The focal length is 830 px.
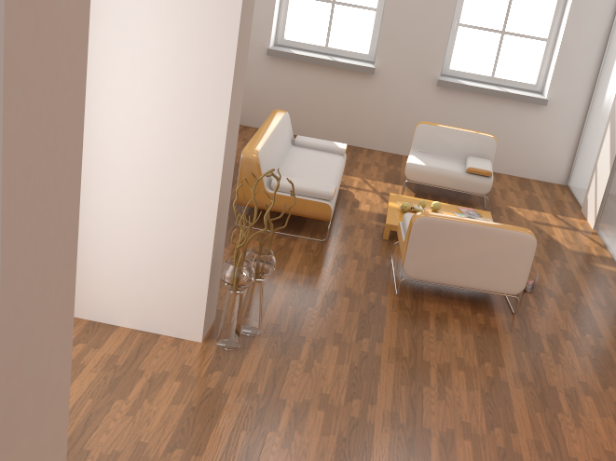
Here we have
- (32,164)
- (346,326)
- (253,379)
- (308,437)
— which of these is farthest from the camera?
(346,326)

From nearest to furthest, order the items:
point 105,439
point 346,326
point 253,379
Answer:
point 105,439 < point 253,379 < point 346,326

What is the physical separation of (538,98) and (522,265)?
4.59 m

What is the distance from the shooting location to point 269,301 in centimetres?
567

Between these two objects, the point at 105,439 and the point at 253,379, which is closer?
the point at 105,439

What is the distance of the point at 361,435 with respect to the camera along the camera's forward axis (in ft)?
14.0

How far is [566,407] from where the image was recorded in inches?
192

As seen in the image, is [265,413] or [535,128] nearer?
[265,413]

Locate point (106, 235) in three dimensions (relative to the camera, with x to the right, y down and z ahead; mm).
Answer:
(-1167, 29, 4814)

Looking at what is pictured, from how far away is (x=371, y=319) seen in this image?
564 cm

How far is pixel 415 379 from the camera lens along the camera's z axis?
4.92 metres

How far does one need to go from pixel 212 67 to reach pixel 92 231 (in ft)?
3.95

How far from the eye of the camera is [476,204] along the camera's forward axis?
348 inches

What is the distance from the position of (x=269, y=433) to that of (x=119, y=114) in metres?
1.91

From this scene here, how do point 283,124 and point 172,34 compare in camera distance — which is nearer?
point 172,34

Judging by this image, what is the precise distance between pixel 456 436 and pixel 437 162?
482 centimetres

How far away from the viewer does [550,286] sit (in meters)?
6.82

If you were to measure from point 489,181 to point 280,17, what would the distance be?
12.0 ft

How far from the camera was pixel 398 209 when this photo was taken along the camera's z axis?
7.69 meters

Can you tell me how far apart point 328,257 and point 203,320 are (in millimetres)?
1938

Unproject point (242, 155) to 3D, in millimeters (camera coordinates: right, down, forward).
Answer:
(-533, -614, 6819)

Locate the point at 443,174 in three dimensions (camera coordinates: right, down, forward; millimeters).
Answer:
(1400, -576, 8595)

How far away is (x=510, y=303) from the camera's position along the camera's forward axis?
6326 mm
